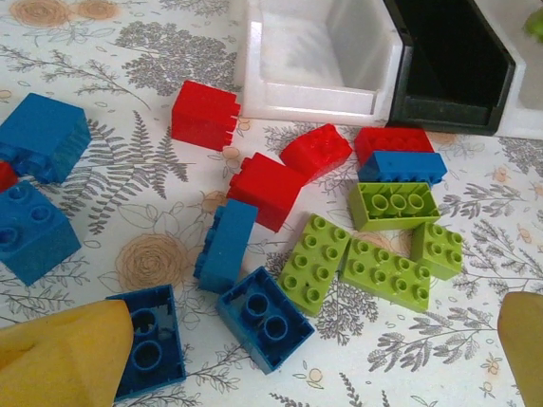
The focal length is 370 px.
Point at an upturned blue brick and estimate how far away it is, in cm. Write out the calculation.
Location: (264, 317)
Endpoints: (237, 284), (291, 353)
Size in pixels = sqrt((291 - 237)^2 + (353 - 284)^2) = 88 px
Actual size: about 4.7 cm
Depth = focal length * actual size / size in pixels = 370 * 4.7 / 88 = 19.8 cm
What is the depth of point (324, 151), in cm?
28.2
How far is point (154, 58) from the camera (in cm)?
30.9
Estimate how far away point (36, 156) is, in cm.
20.5
